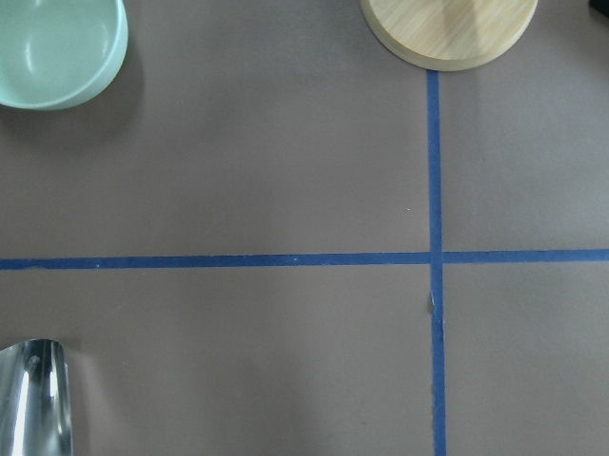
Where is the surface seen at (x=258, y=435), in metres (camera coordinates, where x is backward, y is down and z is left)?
(-0.373, 0.177, 0.040)

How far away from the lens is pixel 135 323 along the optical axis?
37.7 cm

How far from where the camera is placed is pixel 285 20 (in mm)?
376

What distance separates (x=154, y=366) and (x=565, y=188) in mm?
378

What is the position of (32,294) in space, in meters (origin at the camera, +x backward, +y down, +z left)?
(-0.380, 0.059, 0.236)

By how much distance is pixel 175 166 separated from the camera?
14.87 inches

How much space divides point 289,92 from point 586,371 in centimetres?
34.2

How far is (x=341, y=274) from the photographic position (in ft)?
1.221

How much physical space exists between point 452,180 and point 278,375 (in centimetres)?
22.1

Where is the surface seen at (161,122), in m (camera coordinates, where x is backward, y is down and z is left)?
(-0.378, -0.090, 0.124)

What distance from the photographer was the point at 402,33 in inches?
14.14

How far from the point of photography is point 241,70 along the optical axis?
0.377 m

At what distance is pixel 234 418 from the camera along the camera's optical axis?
1.225 ft

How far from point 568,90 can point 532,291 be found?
0.562 ft

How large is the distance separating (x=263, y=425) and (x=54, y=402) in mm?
175

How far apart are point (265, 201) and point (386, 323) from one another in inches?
5.71

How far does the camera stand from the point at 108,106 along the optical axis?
38.0cm

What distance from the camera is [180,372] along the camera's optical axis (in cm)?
37.6
